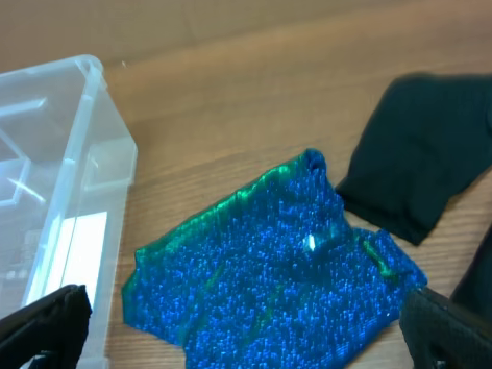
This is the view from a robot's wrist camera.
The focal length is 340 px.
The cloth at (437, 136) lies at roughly 35.5 centimetres from the camera.
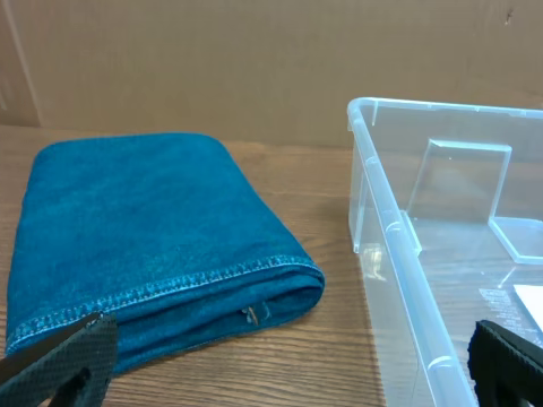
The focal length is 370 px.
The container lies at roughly 43.2 centimetres from the camera.
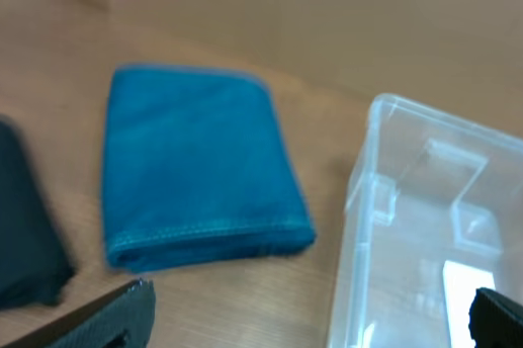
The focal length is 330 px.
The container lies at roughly 51.2 centimetres from the camera.
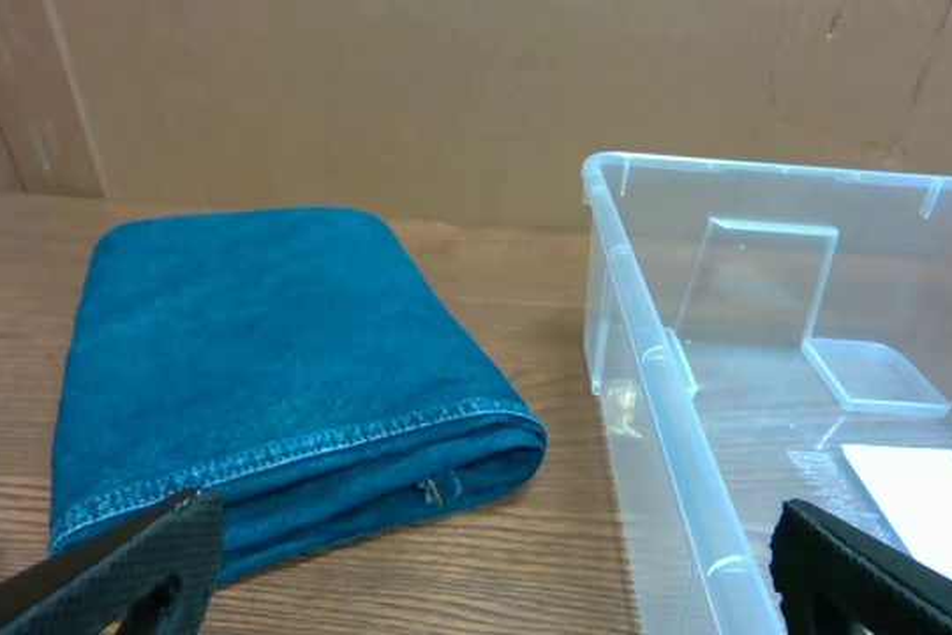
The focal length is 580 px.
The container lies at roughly 43.3 centimetres from the camera.
